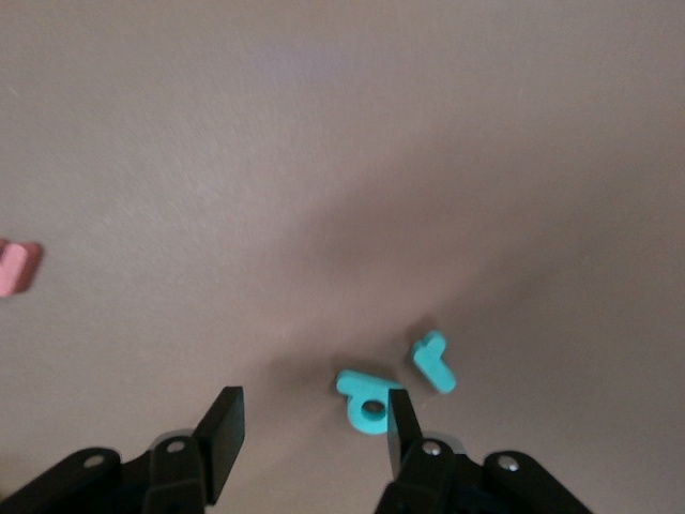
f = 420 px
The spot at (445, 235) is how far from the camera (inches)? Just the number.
7.4
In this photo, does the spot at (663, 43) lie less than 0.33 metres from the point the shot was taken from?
Yes
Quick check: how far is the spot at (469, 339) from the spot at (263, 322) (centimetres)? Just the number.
9.7
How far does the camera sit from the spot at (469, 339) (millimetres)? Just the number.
195
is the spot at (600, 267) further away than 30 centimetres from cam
No
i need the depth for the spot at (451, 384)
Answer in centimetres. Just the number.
18.9
